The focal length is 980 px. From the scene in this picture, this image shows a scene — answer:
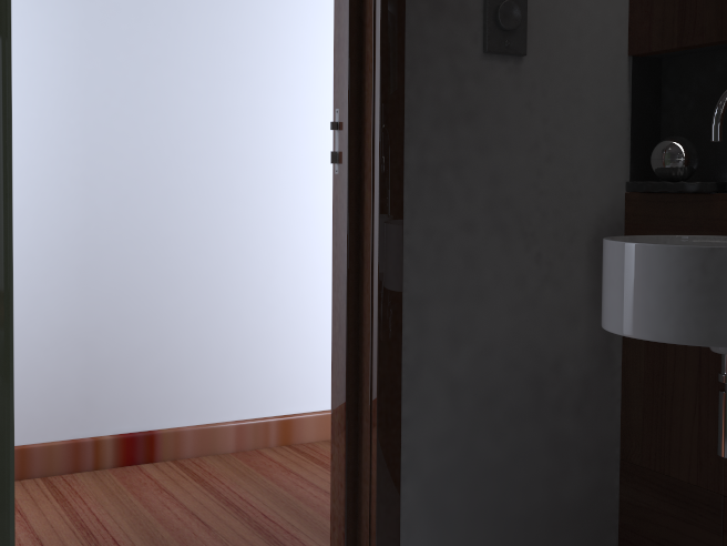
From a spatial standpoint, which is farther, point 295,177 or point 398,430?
point 295,177

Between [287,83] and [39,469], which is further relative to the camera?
[287,83]

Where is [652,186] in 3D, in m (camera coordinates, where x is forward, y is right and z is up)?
(2.08, 0.62, 0.18)

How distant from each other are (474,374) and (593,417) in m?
0.36

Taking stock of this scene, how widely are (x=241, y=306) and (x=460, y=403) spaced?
1.59 m

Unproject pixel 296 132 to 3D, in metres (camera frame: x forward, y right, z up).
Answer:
(3.61, -0.25, 0.52)

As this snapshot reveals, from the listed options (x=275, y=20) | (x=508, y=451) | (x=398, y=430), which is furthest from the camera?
(x=275, y=20)

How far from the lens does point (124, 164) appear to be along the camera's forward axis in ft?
10.9

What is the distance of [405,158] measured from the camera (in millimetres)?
2005

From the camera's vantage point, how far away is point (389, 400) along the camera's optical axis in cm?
203

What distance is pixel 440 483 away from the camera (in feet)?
6.93

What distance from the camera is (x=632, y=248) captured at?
1.70 meters

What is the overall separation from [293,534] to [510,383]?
90cm

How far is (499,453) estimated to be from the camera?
2.18 m

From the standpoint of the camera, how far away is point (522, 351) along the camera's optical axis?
219cm

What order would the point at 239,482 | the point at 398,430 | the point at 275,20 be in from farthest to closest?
the point at 275,20, the point at 239,482, the point at 398,430

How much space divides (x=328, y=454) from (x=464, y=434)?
1.49 metres

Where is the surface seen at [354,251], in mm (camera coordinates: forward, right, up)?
(2052, -19, 45)

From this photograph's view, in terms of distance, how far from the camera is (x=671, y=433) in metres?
2.20

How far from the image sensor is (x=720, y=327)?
1611 millimetres

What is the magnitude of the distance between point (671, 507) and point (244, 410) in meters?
1.78

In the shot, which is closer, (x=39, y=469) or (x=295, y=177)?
(x=39, y=469)

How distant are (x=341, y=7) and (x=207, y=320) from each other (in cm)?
172
